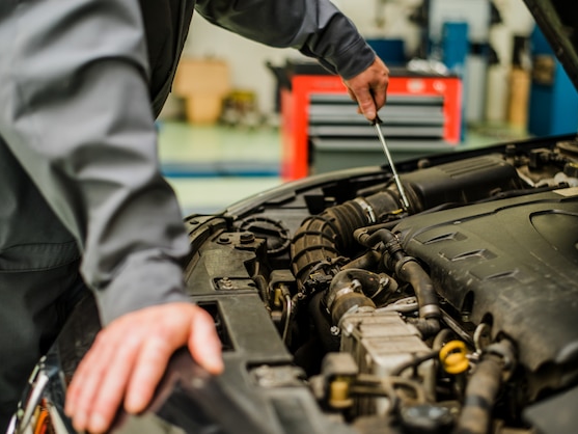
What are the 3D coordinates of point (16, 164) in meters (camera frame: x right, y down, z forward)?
(-0.48, -0.09, 1.24)

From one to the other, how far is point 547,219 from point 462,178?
46cm

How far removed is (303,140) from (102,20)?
127 inches

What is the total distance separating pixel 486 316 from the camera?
45.1 inches

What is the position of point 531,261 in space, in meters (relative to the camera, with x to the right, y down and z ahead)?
(0.42, 0.08, 1.24)

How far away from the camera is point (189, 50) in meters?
7.80

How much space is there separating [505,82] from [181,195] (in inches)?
164

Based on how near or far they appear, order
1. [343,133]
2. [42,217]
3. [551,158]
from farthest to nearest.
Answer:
[343,133] → [551,158] → [42,217]

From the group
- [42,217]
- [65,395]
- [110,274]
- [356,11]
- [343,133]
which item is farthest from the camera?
[356,11]

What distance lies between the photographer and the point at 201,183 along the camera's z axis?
5.31 metres

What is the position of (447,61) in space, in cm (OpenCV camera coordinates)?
(144, -141, 649)

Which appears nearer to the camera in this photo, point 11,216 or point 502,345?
point 502,345

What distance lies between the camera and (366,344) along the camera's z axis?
107 centimetres

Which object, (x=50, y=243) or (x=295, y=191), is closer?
(x=50, y=243)

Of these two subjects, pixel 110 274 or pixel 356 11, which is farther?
pixel 356 11

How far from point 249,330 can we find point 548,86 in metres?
6.08

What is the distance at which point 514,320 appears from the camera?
108cm

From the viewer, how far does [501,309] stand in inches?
43.8

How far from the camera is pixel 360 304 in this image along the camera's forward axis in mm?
1274

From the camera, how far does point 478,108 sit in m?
7.55

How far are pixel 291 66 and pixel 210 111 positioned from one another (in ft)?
11.5

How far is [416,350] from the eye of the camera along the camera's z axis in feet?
3.45

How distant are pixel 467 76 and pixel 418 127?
348cm
